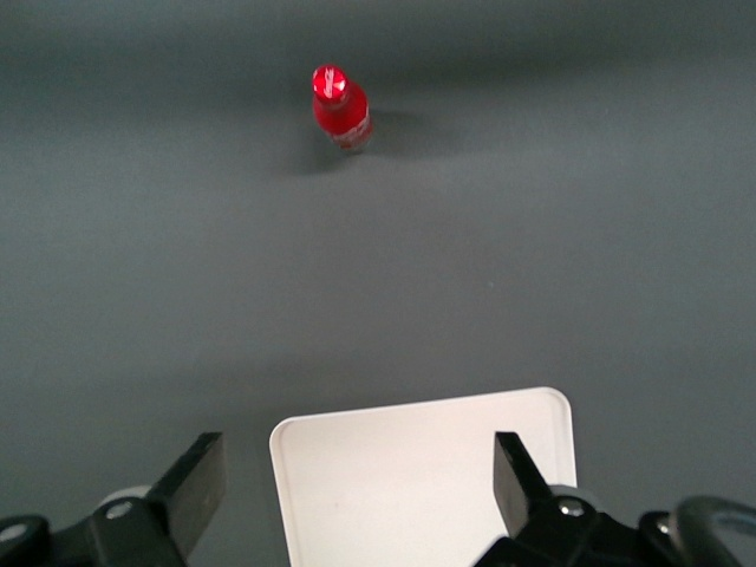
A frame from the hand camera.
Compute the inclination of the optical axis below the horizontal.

83 deg

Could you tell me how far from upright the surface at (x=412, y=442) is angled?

89 deg

